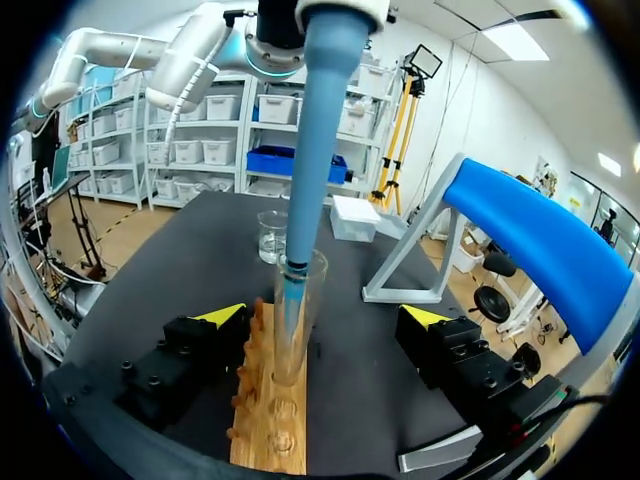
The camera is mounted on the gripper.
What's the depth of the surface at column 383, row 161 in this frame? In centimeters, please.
about 167.3 centimeters
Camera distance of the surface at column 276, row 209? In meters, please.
about 0.599 meters
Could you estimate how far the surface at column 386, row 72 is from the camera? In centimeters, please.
about 129.0 centimeters
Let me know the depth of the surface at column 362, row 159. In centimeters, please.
about 217.7 centimeters
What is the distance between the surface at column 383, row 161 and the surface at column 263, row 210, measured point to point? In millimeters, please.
about 1397 millimeters
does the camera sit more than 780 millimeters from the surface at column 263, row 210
no
